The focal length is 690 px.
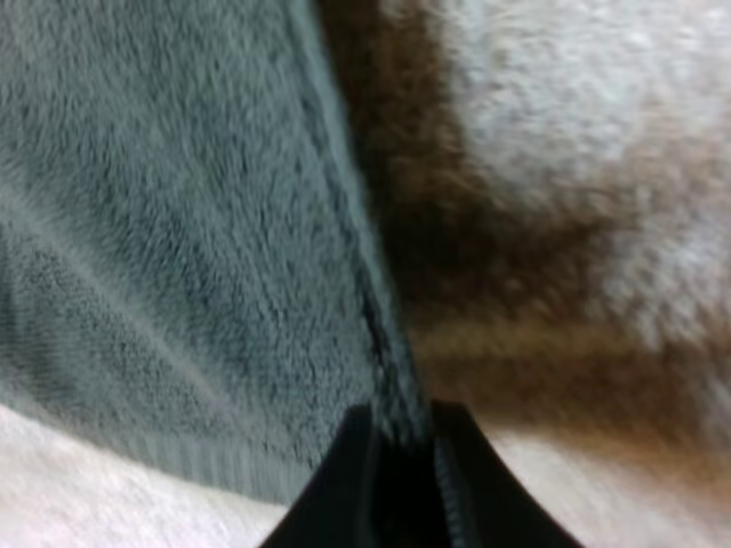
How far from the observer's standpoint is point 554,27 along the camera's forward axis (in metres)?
0.105

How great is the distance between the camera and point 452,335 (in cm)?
14.0

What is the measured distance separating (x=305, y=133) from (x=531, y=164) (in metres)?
0.039

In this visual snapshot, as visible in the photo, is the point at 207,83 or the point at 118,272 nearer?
the point at 207,83

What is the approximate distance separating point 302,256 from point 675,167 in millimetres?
67

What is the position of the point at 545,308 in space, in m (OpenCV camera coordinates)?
(0.031, 0.004, 0.125)

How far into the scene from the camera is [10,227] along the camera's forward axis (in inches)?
7.69

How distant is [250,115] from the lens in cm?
12.7

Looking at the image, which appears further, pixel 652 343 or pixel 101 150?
pixel 101 150

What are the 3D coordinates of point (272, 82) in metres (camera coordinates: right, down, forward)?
(-0.017, -0.035, 0.121)

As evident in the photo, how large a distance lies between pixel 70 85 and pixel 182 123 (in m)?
0.034

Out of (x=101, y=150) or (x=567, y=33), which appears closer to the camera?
(x=567, y=33)

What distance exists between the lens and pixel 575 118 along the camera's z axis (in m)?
0.109

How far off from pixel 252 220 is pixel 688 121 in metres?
0.080

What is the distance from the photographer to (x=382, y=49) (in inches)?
4.78

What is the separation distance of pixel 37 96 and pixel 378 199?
0.301 feet

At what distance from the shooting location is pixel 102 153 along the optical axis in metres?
0.160

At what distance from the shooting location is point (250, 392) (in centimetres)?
16.4

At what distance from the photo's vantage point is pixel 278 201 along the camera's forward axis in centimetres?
13.2

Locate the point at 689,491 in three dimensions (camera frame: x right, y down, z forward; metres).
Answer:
(0.056, 0.037, 0.125)

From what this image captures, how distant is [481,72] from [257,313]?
0.229 ft
